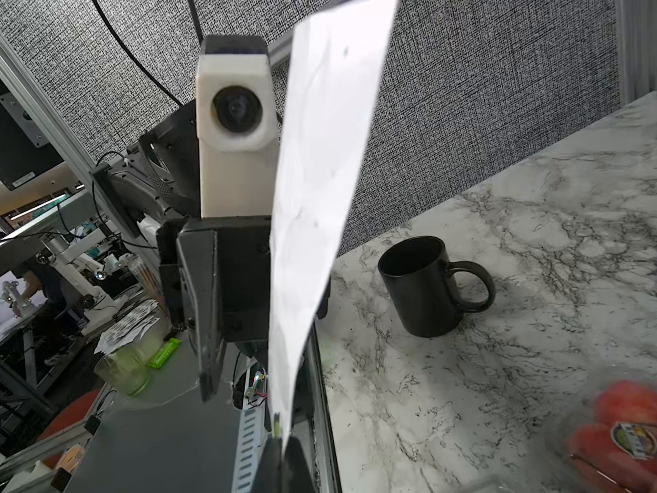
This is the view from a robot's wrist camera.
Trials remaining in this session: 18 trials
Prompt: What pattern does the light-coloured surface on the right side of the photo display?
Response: Grey marble-like veining

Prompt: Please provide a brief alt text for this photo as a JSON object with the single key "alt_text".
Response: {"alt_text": "A robot workspace with a thin white strip in the foreground, a black mug on a marbled tabletop, and red items in clear packaging at the lower right."}

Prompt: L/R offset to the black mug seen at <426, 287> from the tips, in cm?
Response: Right 17.3cm

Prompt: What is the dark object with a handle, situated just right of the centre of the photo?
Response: A black mug

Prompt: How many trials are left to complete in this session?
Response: 18 trials

